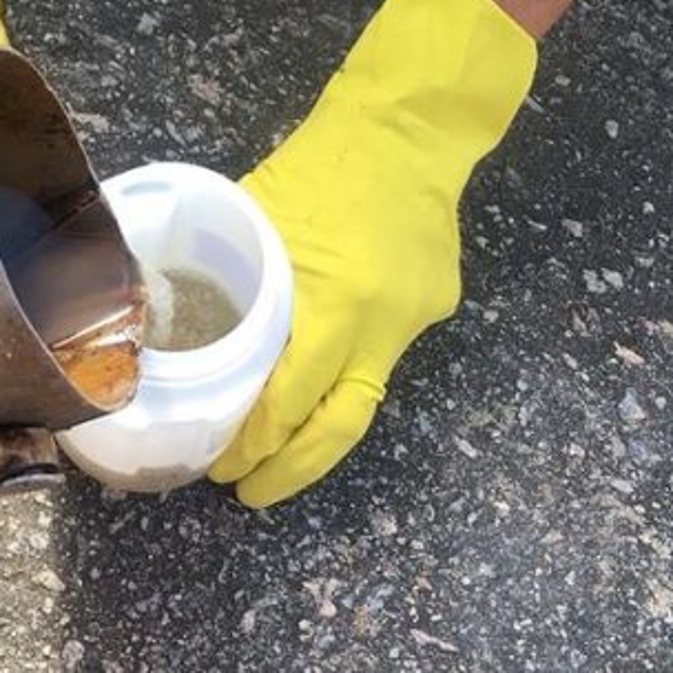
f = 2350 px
The image puts the white plastic container at a depth of 93.7 cm.
Relative to the camera, the yellow rubber glove at 377,213 sits at a depth of 103.5 cm.
The point at 567,299 is at a depth of 110.8 cm.
The estimated depth of the point at 514,423 from the camera is 106.9 cm.
The point at 114,147 appears at a camera distance of 113.3 cm.
The point at 441,63 sits 104.2 cm from the camera.
